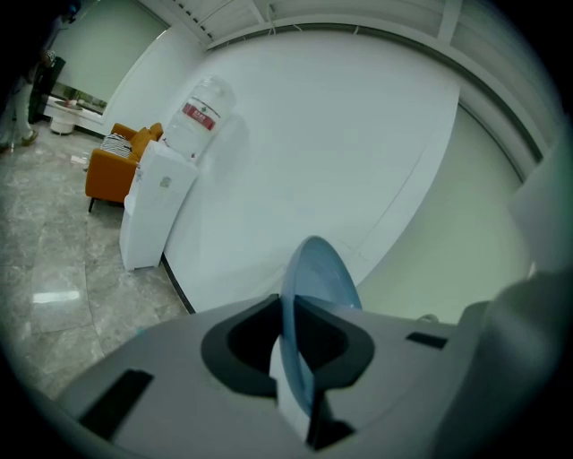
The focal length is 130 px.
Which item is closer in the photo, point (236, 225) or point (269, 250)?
point (269, 250)

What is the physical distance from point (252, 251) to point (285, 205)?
24.7 centimetres

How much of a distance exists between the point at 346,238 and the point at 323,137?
437mm

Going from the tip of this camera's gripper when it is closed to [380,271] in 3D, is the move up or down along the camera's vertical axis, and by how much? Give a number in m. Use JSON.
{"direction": "down", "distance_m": 0.146}

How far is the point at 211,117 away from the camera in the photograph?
0.554 metres

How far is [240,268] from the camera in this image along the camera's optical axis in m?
0.609

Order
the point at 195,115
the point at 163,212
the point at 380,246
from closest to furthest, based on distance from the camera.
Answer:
the point at 380,246
the point at 195,115
the point at 163,212

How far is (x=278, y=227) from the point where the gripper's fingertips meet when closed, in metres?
0.448

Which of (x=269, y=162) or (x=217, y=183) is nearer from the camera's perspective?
(x=269, y=162)

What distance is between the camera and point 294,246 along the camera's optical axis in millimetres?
528

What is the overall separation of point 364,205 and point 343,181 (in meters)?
0.122

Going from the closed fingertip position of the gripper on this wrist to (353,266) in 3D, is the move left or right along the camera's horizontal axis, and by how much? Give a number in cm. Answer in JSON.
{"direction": "right", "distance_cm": 23.9}

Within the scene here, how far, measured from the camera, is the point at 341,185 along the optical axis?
477 mm

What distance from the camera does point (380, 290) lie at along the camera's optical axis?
0.534 meters

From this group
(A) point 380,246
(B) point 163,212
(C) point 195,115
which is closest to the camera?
(A) point 380,246

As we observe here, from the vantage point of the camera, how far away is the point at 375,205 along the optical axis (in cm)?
43.3

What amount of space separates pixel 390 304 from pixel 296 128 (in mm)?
963

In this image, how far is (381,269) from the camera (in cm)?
54.2

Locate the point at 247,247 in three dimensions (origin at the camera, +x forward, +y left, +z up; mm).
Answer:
(599, 171, -87)

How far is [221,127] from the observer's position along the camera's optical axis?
0.726 metres

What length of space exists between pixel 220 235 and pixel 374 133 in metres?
0.861

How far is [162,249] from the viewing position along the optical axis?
79.9 centimetres

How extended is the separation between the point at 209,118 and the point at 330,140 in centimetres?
63.8

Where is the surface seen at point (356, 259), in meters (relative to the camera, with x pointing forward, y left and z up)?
(0.447, -0.258, -0.110)

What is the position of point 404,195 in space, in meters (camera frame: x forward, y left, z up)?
(0.396, -0.440, 0.122)

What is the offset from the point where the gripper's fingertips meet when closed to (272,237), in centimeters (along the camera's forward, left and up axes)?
(45.0, 6.0, 1.9)

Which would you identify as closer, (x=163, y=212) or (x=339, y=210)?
(x=339, y=210)
